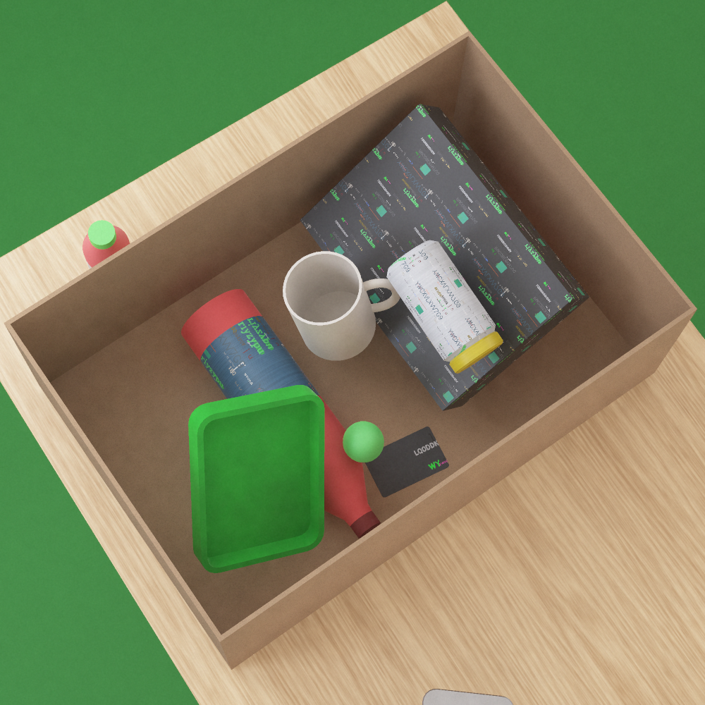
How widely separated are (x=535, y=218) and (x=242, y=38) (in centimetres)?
130.4

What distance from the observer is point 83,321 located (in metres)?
1.739

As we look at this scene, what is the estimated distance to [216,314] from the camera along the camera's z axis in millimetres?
1769

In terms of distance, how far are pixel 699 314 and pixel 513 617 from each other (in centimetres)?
125.9

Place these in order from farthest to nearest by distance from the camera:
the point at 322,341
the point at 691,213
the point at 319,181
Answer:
the point at 691,213
the point at 319,181
the point at 322,341

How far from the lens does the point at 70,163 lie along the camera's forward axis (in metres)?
2.943

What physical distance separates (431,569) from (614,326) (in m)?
0.365

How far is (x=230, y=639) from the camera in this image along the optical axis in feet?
5.094

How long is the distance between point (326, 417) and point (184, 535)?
212mm

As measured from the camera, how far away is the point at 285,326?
1859mm

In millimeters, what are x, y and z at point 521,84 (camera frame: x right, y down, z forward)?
(324, -513, 3015)

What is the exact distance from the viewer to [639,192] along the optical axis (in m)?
2.950

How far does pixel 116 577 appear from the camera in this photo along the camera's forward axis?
2701 millimetres

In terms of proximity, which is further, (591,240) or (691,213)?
(691,213)

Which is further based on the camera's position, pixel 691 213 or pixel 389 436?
pixel 691 213

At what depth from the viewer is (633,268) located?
171.6 cm

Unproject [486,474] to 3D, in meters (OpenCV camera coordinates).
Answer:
(0.145, 0.132, 1.700)
